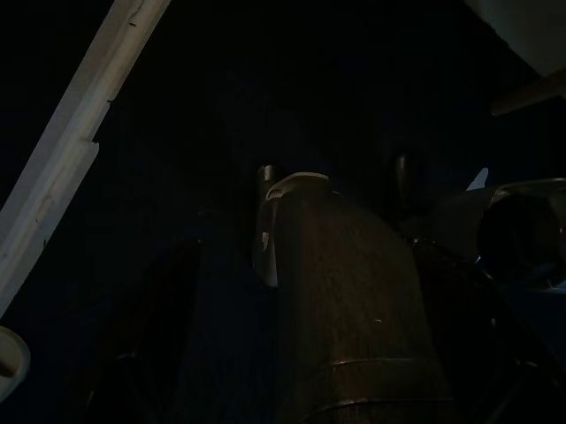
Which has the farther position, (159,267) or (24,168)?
(24,168)

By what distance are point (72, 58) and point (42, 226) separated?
24.7 centimetres

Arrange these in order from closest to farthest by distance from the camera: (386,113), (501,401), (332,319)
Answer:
(501,401) < (332,319) < (386,113)

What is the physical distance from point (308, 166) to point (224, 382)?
399 millimetres

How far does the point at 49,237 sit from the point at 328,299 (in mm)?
553

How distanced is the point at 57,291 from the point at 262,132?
0.408m

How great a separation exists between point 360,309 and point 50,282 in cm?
58.7

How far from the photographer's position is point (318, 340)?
11.5 cm

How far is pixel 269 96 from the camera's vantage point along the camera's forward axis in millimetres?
588

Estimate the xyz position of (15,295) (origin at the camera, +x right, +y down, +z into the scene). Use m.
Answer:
(-0.414, 0.130, 0.547)

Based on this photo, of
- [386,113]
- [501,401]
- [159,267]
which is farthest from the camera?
[386,113]

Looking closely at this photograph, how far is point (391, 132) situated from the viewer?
616 mm

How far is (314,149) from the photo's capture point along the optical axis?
1.997 ft

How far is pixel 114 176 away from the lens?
547 mm

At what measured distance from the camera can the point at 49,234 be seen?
0.536 meters

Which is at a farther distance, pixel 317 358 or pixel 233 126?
pixel 233 126

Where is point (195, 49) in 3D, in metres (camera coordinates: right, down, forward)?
(-0.138, -0.248, 0.551)

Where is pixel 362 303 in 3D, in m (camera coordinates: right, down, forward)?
(0.025, 0.031, 0.120)

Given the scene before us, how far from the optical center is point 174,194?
1.904 ft

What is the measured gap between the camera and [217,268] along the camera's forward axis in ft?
1.997

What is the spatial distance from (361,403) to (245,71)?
0.561 meters

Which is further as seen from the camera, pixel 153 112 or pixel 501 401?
pixel 153 112

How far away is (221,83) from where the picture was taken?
1.872 feet
